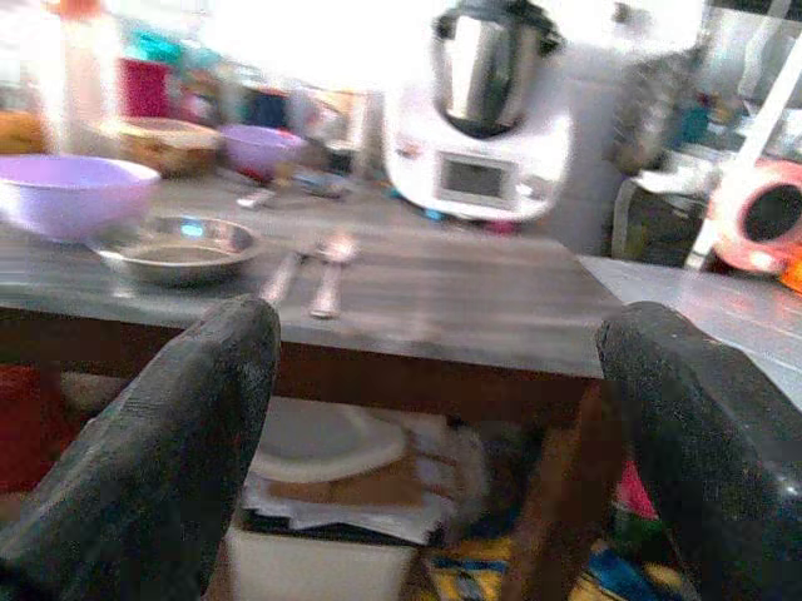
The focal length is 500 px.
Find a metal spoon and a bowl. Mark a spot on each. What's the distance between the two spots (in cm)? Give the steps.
Metal spoon: at (338, 251), depth ≈ 53.2 cm
Bowl: at (257, 149), depth ≈ 79.9 cm
Offset across the image ≈ 24.4 cm
Depth offset = 79.9 - 53.2 = 26.7 cm
Straight-line distance = √(offset across the image² + depth offset²) = √(24.4² + 26.7²) = 36.2 cm
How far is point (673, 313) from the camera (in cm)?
8.9
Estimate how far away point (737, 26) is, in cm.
91.2
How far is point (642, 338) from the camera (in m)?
0.085
